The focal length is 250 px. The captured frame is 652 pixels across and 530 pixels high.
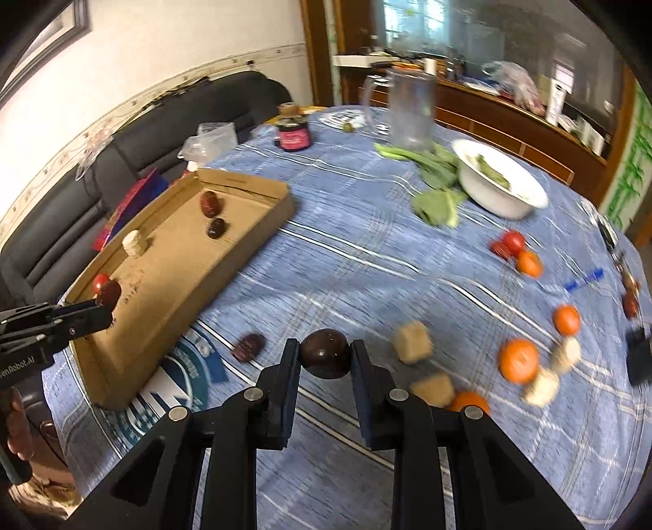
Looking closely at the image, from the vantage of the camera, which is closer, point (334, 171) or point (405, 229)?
point (405, 229)

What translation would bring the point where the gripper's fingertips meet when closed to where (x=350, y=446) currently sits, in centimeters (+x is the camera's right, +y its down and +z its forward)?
(1.8, 7.7, 1.5)

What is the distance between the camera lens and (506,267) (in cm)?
21.0

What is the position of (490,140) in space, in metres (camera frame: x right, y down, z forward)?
(0.570, -0.475, 0.605)

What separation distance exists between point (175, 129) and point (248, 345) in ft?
3.721

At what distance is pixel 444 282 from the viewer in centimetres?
20.5

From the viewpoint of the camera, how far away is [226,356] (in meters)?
0.192

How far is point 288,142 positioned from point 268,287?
11.64 inches

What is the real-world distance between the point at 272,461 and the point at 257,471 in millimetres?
14

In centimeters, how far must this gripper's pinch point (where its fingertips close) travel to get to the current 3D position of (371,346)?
7.1

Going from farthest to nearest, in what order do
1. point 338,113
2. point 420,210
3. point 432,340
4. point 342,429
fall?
1. point 338,113
2. point 420,210
3. point 432,340
4. point 342,429

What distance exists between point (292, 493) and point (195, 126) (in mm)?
1257

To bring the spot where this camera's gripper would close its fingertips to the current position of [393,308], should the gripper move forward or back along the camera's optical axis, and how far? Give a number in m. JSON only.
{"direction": "forward", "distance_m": 0.071}

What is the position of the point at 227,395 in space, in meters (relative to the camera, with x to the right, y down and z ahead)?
(-0.075, 0.090, 0.173)

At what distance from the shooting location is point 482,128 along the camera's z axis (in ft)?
1.966

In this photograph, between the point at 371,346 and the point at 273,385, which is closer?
the point at 273,385

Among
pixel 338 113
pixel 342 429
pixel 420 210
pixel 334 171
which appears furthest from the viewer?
pixel 338 113

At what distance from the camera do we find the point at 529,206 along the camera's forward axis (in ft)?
0.711

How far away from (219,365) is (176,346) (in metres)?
0.053

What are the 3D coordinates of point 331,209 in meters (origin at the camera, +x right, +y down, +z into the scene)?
(0.011, -0.085, 0.288)

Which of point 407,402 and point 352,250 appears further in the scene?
point 352,250

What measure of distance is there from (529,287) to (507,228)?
0.305ft

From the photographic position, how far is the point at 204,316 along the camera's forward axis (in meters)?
0.216

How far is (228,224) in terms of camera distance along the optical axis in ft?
0.953

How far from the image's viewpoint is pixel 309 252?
253 mm

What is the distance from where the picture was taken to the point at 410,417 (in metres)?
0.066

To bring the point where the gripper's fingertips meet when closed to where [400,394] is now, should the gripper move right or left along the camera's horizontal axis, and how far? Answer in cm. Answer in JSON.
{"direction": "right", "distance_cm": 2.6}
